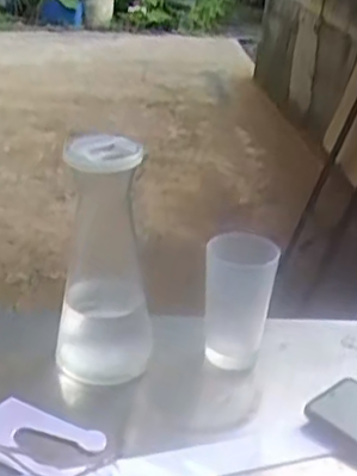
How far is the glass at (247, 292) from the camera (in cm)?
80.7
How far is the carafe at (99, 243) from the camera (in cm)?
77.4
